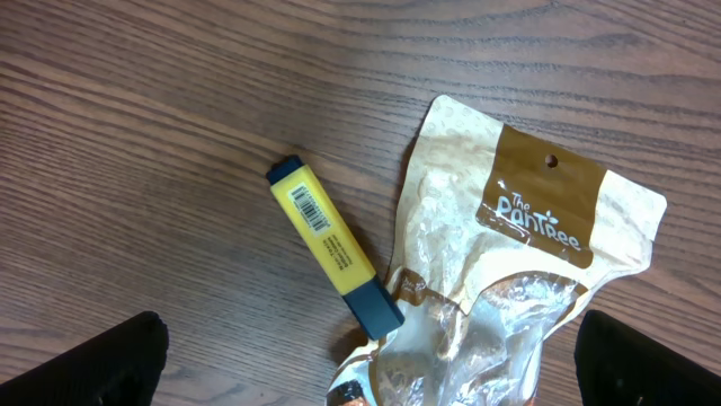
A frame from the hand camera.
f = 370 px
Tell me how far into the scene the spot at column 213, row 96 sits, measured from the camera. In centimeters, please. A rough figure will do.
It's about 21 cm away.
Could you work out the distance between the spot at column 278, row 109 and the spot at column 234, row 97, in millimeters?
26 mm or so.
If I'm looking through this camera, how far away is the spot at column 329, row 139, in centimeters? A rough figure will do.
21 cm or so.
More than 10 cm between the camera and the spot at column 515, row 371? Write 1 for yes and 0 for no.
1
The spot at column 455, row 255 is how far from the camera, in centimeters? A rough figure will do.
Roughly 20 cm from the viewpoint.
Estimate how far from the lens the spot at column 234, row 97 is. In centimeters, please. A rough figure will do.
Depth: 21 cm.
